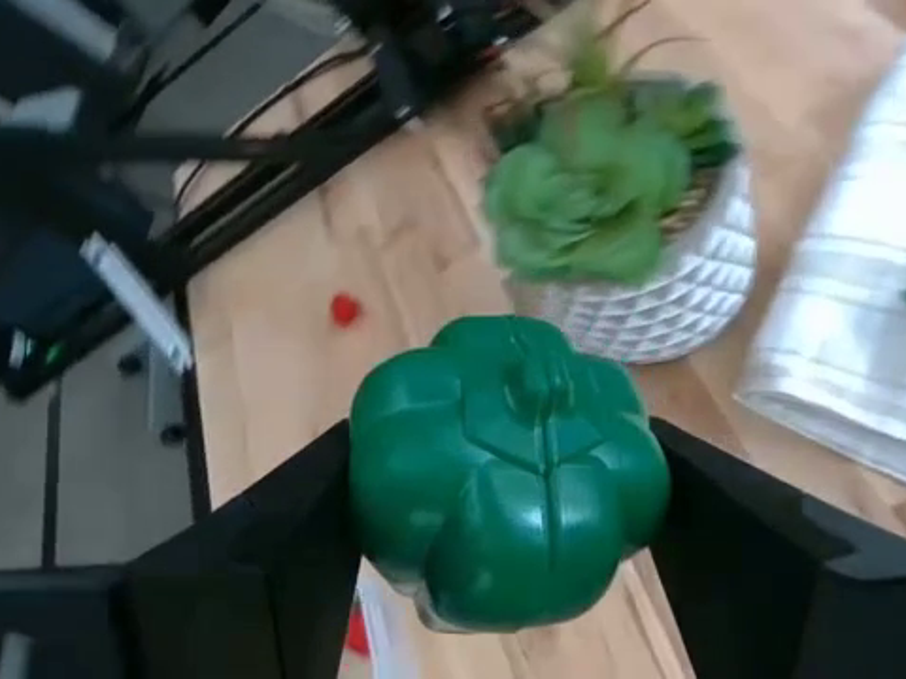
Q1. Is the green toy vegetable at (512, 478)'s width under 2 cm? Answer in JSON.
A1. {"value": false}

